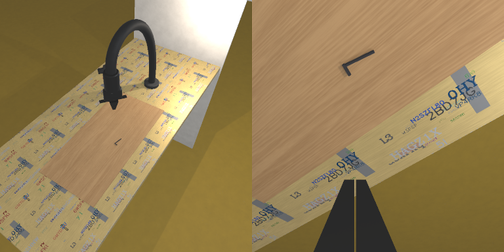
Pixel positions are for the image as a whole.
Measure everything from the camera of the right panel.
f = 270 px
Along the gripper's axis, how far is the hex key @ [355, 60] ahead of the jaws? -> 20.2 centimetres forward.
